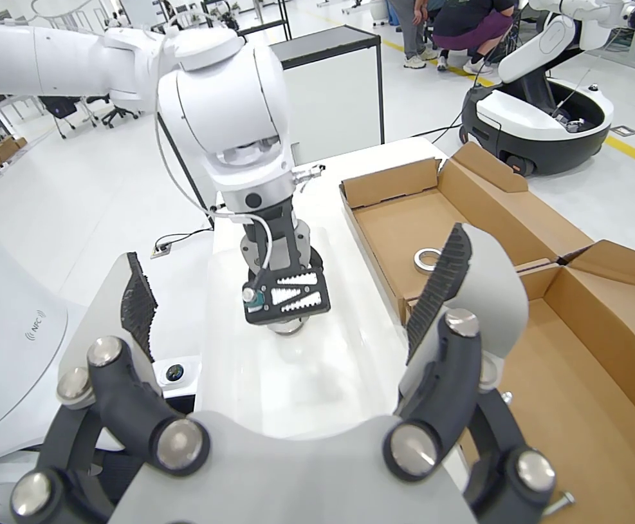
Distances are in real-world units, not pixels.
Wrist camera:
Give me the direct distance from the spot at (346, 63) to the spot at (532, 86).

About 1.34 m.

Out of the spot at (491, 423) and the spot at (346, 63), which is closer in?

The spot at (491, 423).

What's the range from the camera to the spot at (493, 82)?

About 2.66 m.

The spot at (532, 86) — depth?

About 1.61 m.

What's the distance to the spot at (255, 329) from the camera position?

About 0.50 m.

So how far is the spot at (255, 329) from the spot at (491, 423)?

About 0.46 m.

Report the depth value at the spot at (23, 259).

About 1.93 m.

